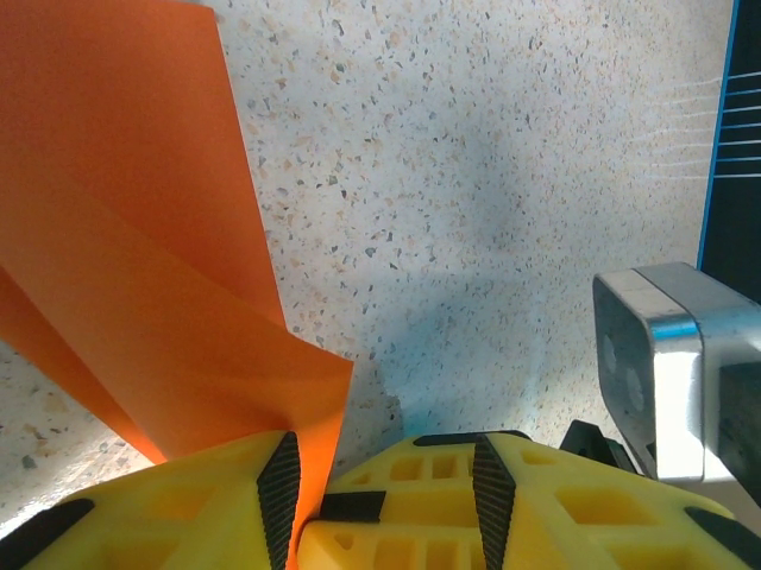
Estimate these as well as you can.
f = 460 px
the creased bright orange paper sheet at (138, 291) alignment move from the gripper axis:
Left: 51 mm, up: 29 mm.
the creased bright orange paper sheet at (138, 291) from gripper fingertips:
60 mm.
